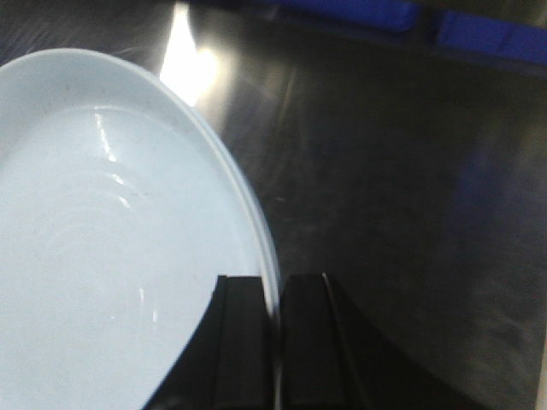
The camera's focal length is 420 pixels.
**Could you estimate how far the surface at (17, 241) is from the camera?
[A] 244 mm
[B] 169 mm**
B

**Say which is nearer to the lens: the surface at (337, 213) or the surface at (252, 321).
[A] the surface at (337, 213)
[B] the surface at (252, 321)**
B

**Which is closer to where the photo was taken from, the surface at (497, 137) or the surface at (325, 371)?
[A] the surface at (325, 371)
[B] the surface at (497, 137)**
A

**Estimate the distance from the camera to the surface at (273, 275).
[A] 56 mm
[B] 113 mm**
B

